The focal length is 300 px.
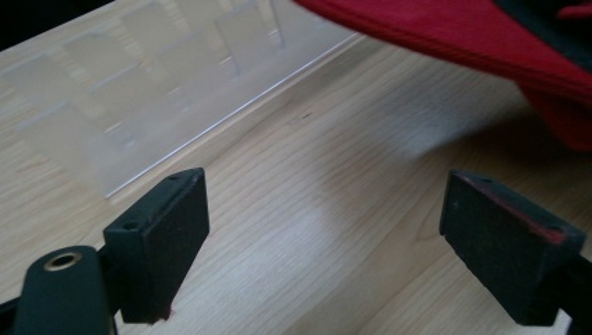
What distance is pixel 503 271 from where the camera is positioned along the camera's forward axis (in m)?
0.076

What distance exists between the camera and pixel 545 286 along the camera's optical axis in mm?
66

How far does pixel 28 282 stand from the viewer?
2.14 inches

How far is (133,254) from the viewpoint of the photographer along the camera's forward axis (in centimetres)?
6.5

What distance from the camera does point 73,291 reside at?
0.172 feet

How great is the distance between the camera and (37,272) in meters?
0.057

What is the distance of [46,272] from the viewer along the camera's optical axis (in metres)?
0.057

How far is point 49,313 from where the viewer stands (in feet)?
0.158

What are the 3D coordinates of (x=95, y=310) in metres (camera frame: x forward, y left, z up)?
(0.049, 0.033, -0.023)

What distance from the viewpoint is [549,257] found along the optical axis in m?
0.064
